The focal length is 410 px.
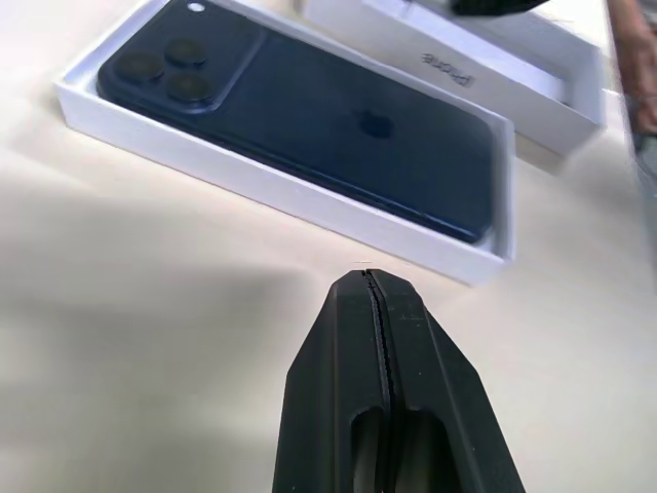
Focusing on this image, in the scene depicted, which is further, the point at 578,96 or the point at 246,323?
the point at 578,96

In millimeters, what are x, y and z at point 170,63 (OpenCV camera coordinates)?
(-56, -65, 142)

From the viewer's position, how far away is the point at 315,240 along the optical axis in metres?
0.145

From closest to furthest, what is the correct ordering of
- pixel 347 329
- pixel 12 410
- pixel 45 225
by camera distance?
pixel 347 329
pixel 12 410
pixel 45 225

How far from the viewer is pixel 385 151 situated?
153 millimetres

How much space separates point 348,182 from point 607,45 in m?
0.321

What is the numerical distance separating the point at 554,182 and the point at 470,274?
0.326 feet

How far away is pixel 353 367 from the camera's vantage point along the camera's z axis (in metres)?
0.062

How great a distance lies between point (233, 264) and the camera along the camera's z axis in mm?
131

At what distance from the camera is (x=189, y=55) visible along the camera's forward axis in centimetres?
14.4

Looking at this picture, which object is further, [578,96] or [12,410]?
[578,96]

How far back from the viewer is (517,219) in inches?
7.38

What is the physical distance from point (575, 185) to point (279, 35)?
169mm

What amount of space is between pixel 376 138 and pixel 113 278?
0.337 ft

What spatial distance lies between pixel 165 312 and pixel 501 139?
158mm

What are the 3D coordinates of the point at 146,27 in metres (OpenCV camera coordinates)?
(-0.067, -0.081, 0.147)

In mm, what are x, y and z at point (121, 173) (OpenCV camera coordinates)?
(-70, -25, 135)

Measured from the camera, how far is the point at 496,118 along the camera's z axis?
0.611 feet

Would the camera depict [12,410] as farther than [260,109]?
No

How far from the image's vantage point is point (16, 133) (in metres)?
0.130

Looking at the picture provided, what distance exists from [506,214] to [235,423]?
0.120 metres

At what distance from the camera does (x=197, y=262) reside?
0.417ft

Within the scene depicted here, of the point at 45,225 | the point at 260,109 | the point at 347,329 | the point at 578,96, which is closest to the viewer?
the point at 347,329
